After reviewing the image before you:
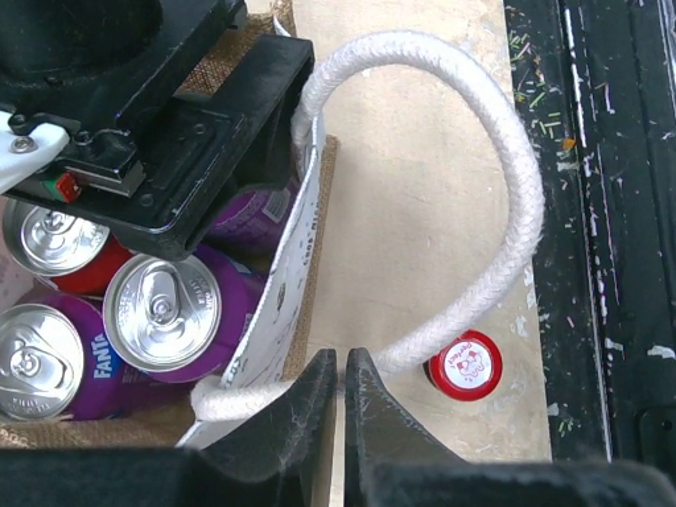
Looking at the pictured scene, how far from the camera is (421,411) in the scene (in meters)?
0.313

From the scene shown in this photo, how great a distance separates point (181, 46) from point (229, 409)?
11.5cm

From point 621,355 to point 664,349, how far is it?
2.6 centimetres

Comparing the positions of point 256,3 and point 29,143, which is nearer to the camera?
point 29,143

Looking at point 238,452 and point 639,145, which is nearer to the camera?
point 238,452

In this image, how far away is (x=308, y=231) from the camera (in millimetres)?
223

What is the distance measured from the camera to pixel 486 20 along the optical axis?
0.351 m

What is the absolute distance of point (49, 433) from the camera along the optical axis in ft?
0.643

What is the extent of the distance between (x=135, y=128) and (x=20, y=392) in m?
0.150

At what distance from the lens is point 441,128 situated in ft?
1.124

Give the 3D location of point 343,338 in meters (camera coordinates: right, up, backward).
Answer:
(0.004, -0.055, -0.328)

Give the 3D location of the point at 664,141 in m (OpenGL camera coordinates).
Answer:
(0.207, 0.071, -0.314)

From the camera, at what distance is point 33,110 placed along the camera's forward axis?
14.4 centimetres

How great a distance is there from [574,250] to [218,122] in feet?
0.851

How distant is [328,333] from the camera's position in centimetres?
33.0

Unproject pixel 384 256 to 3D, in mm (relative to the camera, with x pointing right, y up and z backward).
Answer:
(31, -2, -333)

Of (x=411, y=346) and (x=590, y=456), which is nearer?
(x=411, y=346)

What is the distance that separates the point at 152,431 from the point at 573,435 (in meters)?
0.249

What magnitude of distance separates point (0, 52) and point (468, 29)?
0.961 feet

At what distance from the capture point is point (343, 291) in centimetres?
33.3

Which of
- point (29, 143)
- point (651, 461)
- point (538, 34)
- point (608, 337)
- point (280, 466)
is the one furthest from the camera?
point (538, 34)

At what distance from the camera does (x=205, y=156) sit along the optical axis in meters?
0.158

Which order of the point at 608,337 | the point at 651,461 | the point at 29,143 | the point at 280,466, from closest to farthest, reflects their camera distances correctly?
1. the point at 651,461
2. the point at 280,466
3. the point at 29,143
4. the point at 608,337
